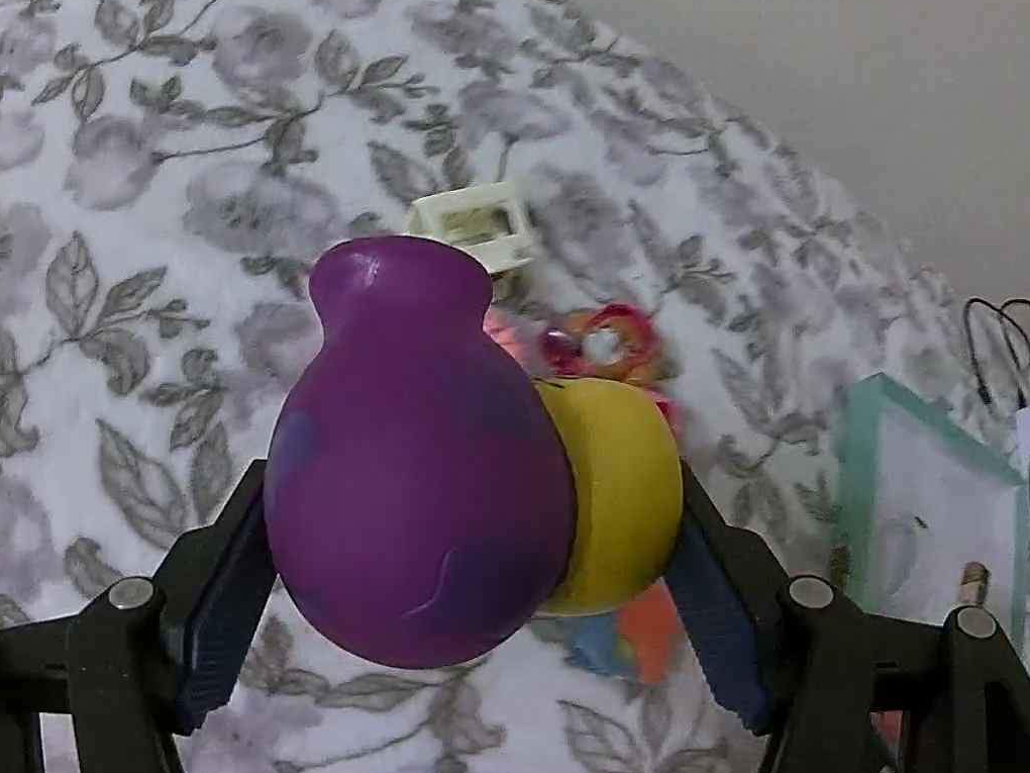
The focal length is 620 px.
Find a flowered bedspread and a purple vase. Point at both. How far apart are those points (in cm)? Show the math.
Flowered bedspread: pixel (9, 187), depth: about 24.2 cm
Purple vase: pixel (418, 483), depth: about 7.7 cm
Gap across the image: about 23.3 cm
Depth gap = 24.2 - 7.7 = 16.5 cm
Total distance = sqrt(gap across the image^2 + depth gap^2) = sqrt(23.3^2 + 16.5^2) = 28.6 cm
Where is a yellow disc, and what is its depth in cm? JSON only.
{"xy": [615, 433], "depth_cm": 9.9}
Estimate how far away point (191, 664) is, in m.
0.063
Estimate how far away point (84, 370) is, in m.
0.221
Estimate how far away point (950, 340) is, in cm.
41.9
